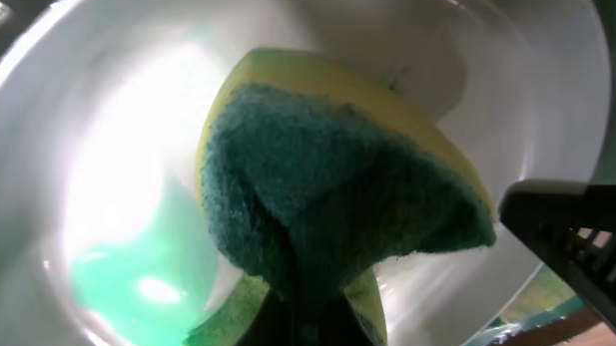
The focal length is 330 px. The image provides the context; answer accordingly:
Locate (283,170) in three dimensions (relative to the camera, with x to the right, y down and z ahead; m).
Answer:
(-0.006, -0.001, 0.085)

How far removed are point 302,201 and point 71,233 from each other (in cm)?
7.2

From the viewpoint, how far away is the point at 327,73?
9.6 cm

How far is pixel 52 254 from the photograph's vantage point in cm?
9.8

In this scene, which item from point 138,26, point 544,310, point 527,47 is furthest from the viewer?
point 544,310

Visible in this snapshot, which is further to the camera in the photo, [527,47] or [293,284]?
[527,47]

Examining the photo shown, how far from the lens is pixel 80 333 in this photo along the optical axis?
0.368 ft

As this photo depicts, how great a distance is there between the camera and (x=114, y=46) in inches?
3.08

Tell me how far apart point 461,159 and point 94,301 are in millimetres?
139

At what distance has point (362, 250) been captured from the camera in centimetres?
8.6

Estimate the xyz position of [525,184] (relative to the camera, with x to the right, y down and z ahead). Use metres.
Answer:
(0.086, 0.005, 0.127)

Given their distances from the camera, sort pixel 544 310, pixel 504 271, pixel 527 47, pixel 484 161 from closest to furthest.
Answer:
pixel 527 47 → pixel 484 161 → pixel 504 271 → pixel 544 310

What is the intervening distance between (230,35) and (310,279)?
6.8cm

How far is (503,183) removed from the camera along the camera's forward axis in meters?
0.14

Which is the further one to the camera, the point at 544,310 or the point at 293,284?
the point at 544,310

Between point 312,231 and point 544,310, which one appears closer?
point 312,231

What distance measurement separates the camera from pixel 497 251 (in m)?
0.15

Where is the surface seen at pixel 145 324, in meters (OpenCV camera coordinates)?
(-0.060, 0.056, 0.119)

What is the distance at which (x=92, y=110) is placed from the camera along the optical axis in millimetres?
85

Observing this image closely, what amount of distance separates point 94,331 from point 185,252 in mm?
45

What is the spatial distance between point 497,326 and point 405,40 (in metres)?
0.21

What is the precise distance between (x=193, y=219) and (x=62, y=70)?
0.176 feet

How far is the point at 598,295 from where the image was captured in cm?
11.2
